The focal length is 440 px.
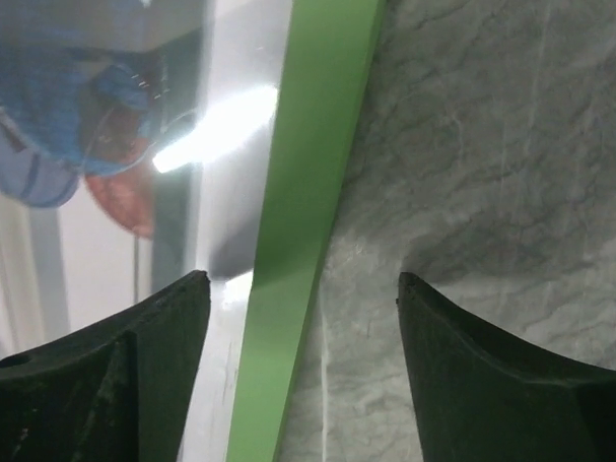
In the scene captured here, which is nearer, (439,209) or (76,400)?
(76,400)

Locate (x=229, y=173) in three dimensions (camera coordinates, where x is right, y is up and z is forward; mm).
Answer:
(-25, 19, 144)

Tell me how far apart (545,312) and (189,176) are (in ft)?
0.421

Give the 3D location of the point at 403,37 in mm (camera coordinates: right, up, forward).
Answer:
(26, 53, 119)

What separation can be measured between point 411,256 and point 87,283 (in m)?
0.129

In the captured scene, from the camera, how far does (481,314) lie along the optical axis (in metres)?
0.153

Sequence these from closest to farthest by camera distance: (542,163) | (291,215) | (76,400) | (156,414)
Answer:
(76,400) → (156,414) → (542,163) → (291,215)

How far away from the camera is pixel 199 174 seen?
0.482 feet

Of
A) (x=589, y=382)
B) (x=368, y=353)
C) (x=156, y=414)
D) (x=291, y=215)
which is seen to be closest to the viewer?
(x=589, y=382)

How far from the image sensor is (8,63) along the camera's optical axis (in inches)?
5.63

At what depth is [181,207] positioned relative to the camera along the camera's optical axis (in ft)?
0.506

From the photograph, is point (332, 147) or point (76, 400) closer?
point (76, 400)

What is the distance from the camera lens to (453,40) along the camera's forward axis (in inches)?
4.58

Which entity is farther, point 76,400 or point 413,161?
point 413,161

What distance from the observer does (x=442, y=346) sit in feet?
0.302

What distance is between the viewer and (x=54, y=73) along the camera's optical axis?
141mm

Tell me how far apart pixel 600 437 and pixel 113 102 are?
5.82 inches

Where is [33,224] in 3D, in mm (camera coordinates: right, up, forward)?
(-106, 2, 172)

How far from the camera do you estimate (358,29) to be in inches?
4.64

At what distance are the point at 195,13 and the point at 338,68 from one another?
4.3 cm

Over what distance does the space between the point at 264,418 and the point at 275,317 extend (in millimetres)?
60

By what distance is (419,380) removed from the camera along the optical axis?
0.113 metres

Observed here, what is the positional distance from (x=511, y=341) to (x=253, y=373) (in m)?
0.123
